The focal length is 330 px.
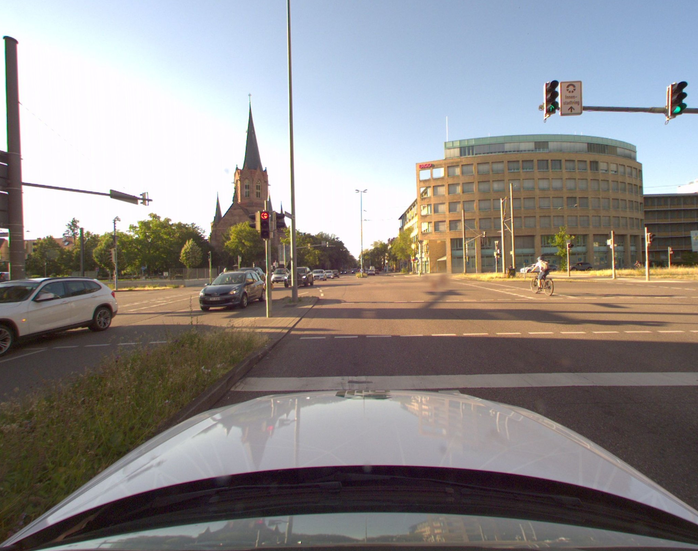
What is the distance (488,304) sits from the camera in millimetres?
12031

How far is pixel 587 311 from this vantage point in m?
9.75

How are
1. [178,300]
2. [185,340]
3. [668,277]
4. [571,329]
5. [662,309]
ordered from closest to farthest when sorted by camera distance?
[185,340], [571,329], [662,309], [178,300], [668,277]

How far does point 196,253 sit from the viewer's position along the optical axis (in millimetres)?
57242

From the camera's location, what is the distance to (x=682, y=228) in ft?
242

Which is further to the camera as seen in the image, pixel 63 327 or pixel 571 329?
pixel 63 327

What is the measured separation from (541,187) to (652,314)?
61140 mm

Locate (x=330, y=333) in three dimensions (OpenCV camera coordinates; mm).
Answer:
(-404, 1298, 7700)

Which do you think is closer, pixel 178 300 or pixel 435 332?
pixel 435 332

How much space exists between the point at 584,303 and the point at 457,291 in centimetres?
610

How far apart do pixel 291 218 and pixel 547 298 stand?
10.9 m

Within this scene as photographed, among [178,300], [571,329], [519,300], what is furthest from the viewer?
[178,300]

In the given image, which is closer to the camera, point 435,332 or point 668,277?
point 435,332

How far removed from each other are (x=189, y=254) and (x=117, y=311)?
50568mm

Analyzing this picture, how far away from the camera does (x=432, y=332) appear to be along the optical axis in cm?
733

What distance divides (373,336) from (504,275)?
86.4 ft

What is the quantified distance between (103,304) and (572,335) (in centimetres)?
1184

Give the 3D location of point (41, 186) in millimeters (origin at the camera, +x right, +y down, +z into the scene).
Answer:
(-14003, -4023, 15475)

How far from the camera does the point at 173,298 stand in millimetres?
19966

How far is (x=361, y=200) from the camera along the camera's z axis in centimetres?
5536

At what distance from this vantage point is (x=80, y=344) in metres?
7.75

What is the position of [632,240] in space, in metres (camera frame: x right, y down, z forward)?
(57.31, -6.97, 65.05)

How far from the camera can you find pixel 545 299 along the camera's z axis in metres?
12.7
